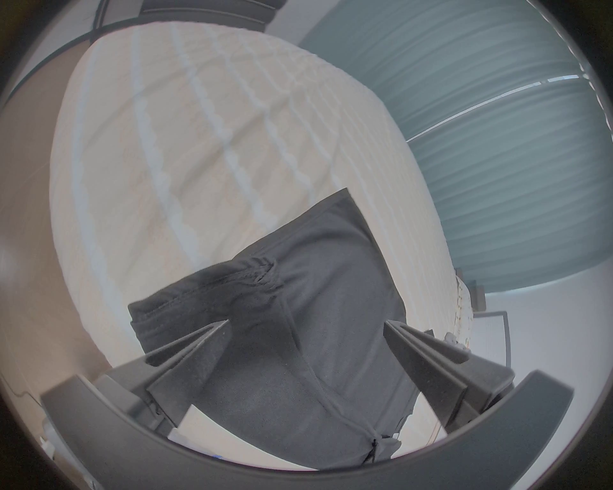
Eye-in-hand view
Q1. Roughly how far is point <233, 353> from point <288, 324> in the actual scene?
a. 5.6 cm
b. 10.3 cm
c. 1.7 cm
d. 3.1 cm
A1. a. 5.6 cm

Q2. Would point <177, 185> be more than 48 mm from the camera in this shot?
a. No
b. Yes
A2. b. Yes

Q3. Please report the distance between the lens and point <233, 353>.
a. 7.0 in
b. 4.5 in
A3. b. 4.5 in

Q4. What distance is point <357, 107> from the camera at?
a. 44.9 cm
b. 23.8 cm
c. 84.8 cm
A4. a. 44.9 cm

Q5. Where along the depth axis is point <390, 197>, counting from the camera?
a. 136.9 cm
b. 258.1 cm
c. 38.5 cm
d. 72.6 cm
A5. c. 38.5 cm

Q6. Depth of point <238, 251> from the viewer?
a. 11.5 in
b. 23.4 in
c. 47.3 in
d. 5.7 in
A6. d. 5.7 in

